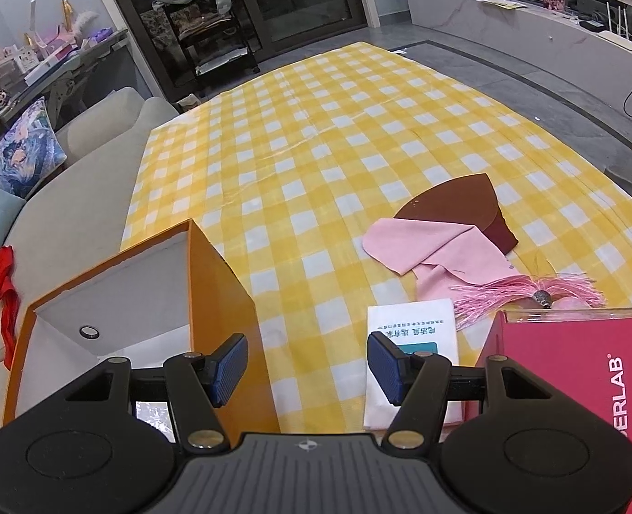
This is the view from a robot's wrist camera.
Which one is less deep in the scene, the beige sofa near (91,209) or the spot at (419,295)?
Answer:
The spot at (419,295).
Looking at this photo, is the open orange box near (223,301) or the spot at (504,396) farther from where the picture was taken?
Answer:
The open orange box near (223,301).
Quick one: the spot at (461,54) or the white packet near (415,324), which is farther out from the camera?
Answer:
The spot at (461,54).
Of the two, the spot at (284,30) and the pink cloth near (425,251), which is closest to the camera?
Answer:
The pink cloth near (425,251).
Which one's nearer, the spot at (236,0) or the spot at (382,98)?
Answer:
The spot at (382,98).
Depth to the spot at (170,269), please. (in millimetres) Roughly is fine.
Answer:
267 mm.
